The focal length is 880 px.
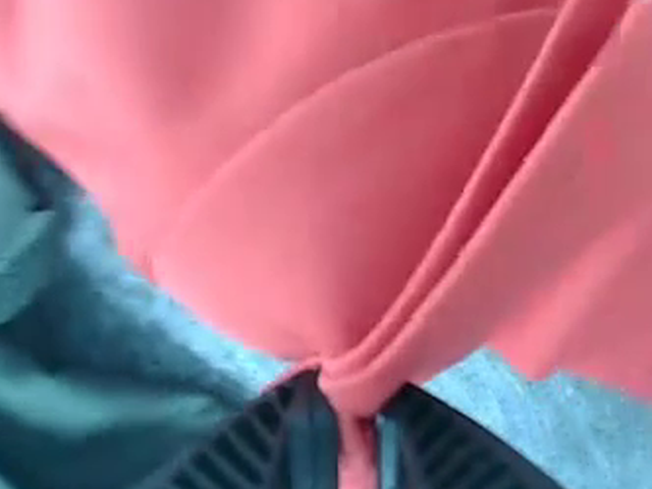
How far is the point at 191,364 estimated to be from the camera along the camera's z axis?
230 millimetres

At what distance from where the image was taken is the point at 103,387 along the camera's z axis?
0.21m

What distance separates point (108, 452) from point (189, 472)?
11.6 centimetres

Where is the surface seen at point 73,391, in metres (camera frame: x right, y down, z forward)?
(-0.056, 0.033, 0.204)

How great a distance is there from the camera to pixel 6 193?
186 mm

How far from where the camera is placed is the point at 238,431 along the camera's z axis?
0.12m

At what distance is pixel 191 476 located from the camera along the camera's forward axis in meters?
0.10

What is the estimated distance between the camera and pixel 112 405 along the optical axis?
0.689ft

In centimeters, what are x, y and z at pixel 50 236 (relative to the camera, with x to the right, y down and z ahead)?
(-6.2, -0.2, 20.6)

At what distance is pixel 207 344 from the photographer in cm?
22.8

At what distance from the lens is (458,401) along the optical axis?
8.90 inches

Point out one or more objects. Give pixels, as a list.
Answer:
- red shirt [421, 118]
